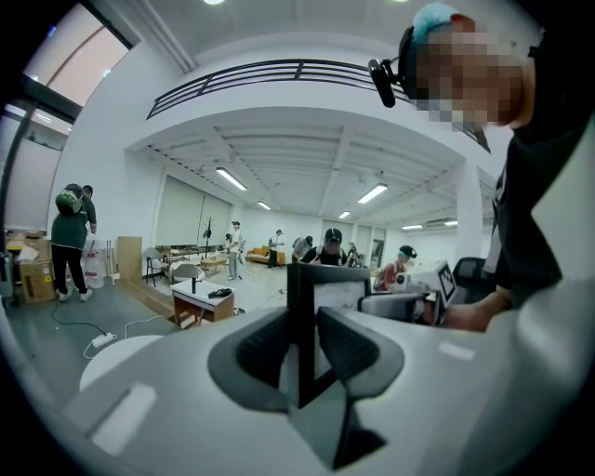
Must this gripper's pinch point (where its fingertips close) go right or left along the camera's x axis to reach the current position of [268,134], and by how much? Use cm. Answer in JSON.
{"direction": "left", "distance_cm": 51.5}

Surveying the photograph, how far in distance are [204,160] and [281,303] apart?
372.8cm

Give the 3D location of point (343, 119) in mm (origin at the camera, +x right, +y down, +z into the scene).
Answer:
(405, -1169, 1100)

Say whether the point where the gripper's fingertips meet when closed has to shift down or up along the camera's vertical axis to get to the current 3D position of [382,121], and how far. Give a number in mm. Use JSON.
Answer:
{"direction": "up", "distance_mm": 1176}

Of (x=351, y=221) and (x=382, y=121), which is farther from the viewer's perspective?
(x=351, y=221)

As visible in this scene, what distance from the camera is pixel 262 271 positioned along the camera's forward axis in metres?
5.082

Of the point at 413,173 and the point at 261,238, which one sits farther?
the point at 261,238

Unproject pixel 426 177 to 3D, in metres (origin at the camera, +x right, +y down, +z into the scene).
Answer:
(2.323, -1.152, 1.989)

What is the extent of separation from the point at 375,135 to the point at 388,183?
159.8 cm

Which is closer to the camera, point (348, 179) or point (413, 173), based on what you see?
point (413, 173)

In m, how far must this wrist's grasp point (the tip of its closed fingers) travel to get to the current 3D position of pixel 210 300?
1.425

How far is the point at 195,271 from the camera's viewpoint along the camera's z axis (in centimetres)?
211.7

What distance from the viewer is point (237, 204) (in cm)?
563.1

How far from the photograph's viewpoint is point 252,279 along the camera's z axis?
4.148 m

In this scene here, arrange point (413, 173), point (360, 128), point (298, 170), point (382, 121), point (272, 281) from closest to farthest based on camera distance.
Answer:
point (382, 121), point (360, 128), point (413, 173), point (298, 170), point (272, 281)

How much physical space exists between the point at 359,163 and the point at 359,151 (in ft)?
1.180

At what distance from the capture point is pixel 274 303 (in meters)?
2.920

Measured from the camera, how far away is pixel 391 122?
972mm

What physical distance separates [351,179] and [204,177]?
13.876 ft

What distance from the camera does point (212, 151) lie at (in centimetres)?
222.2

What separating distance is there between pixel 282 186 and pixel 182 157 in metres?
2.713

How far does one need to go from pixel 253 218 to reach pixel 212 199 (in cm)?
173.8

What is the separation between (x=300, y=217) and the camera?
212.82 inches

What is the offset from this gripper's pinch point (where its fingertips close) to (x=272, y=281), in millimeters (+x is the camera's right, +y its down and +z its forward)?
(-944, 1320, 4209)

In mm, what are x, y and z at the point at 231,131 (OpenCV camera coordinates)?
(-1072, -1636, 1702)

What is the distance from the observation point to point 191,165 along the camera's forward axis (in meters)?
2.843

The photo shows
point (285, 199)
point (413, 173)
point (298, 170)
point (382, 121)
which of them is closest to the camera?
point (382, 121)
